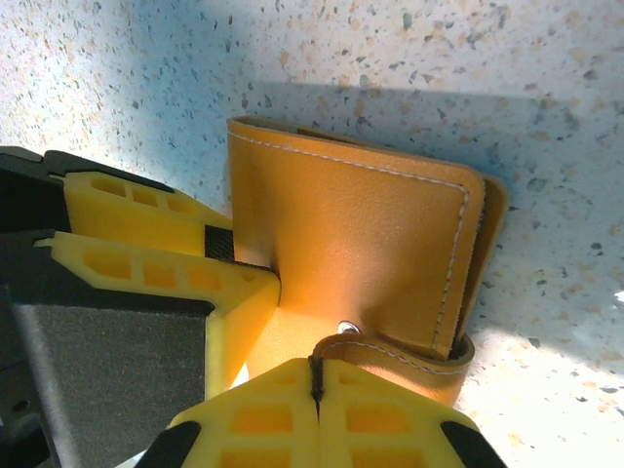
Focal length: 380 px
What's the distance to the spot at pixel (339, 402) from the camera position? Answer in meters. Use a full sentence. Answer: The spot at pixel (339, 402) appears at a camera distance of 0.069 m.
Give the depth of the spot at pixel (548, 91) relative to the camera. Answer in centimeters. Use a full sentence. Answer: The distance between the lens and the spot at pixel (548, 91) is 7.2 cm.
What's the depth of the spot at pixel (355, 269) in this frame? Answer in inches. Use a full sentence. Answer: The distance from the camera to the spot at pixel (355, 269) is 3.8 in.
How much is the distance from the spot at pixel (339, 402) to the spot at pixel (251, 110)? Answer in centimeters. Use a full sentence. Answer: As the crow flies, the spot at pixel (339, 402) to the spot at pixel (251, 110) is 8.9 cm.
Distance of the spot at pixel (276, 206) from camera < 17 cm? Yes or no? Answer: yes
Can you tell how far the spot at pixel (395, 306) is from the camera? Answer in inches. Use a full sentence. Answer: In this image, the depth of the spot at pixel (395, 306) is roughly 3.6 in.
